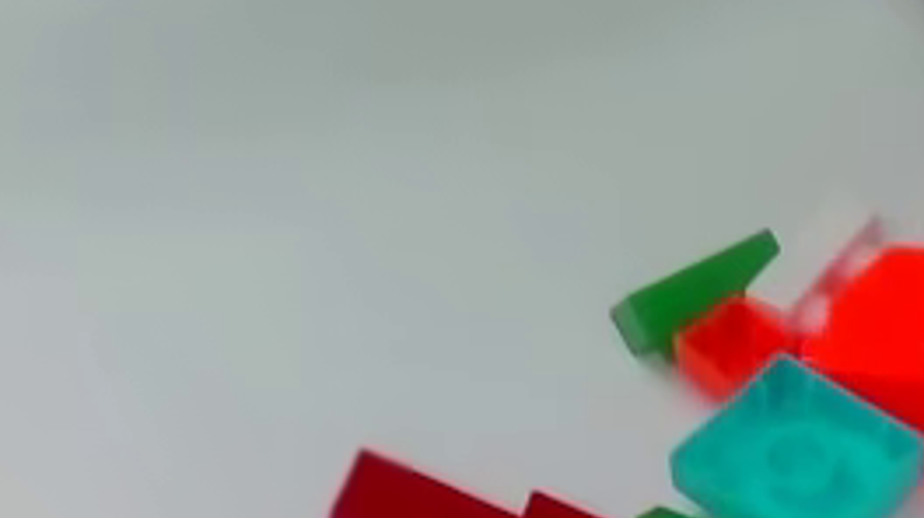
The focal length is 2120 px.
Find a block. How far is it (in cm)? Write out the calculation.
Location: (803, 467)
Opposite edges: (717, 415), (884, 517)
Size in pixels = sqrt((884 - 717)^2 + (517 - 415)^2) = 196 px
Actual size: about 3.3 cm
Depth = focal length * actual size / size in pixels = 2120 * 3.3 / 196 = 35.7 cm
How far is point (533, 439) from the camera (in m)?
0.395
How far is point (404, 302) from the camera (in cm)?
42.8
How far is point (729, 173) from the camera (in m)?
0.437
